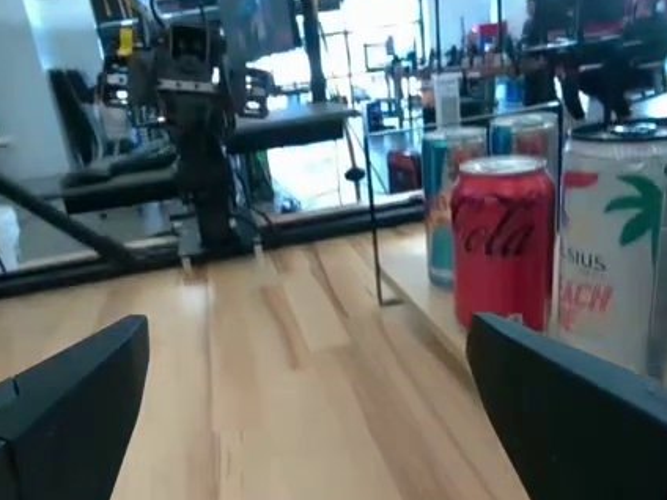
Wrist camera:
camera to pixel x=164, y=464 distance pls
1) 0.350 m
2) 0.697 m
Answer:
1
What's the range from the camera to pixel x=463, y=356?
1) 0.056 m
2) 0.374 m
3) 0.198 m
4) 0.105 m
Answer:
2
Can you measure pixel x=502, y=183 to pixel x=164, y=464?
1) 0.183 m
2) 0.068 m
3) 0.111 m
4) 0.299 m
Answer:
4
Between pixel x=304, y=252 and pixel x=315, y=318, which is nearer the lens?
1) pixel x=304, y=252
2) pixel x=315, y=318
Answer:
2
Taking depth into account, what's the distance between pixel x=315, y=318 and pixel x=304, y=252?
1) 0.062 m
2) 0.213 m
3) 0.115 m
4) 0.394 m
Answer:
2
